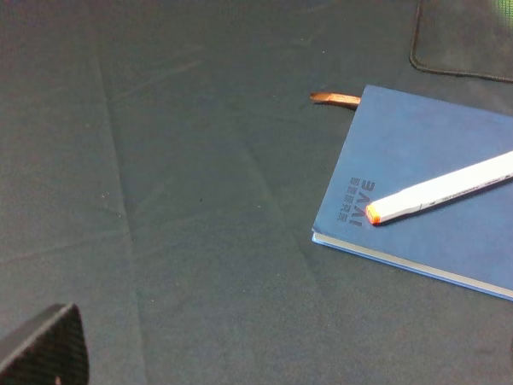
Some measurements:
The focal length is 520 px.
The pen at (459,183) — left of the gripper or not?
No

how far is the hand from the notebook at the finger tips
28.6cm

